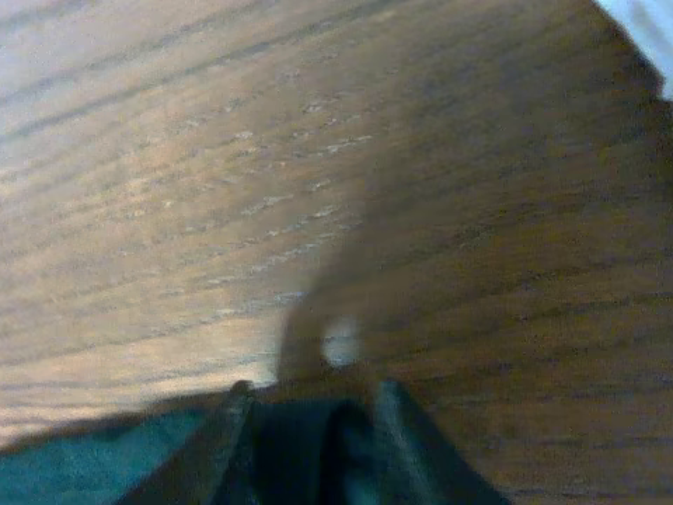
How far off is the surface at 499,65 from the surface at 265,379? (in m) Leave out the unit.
0.085

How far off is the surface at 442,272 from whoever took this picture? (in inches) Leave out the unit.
3.7

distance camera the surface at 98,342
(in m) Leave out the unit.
0.127

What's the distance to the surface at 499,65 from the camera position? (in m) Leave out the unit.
0.087

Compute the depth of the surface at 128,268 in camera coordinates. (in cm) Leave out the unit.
12.2

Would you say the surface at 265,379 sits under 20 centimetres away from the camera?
Yes.

